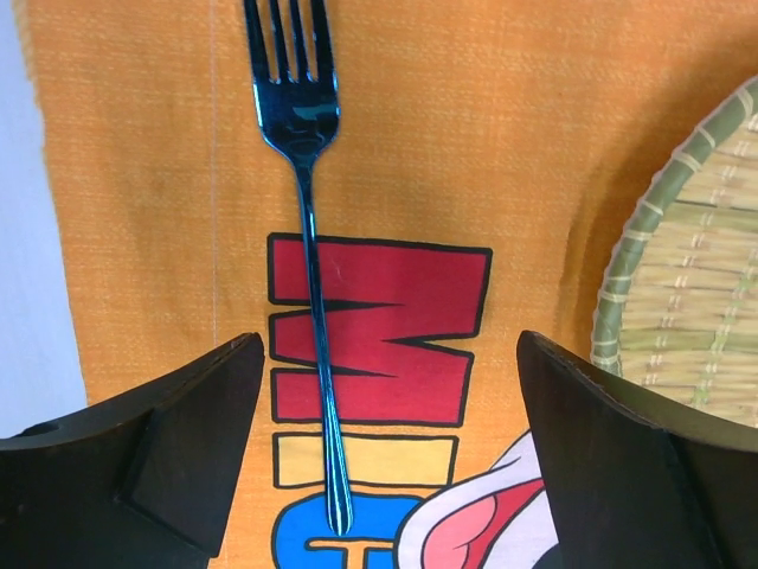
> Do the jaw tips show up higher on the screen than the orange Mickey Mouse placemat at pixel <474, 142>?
No.
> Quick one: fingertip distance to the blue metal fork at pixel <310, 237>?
0.043 meters away.
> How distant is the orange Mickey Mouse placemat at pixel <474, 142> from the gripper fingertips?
Roughly 0.069 meters.
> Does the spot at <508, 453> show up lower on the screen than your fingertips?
Yes.
